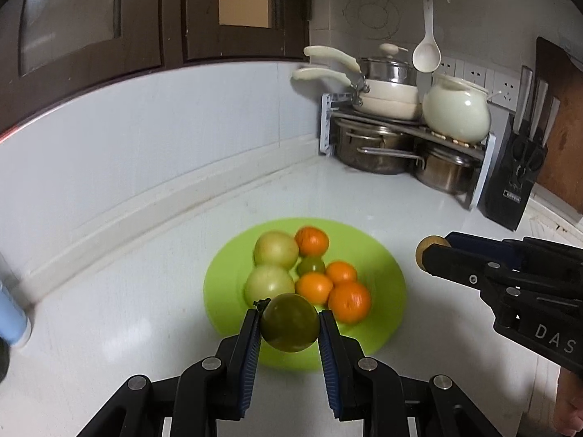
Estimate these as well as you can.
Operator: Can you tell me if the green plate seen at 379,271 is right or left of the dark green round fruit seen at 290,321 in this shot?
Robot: Right
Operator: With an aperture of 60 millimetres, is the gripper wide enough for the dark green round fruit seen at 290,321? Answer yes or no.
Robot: Yes
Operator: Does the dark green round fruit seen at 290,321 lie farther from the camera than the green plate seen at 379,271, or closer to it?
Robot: Closer
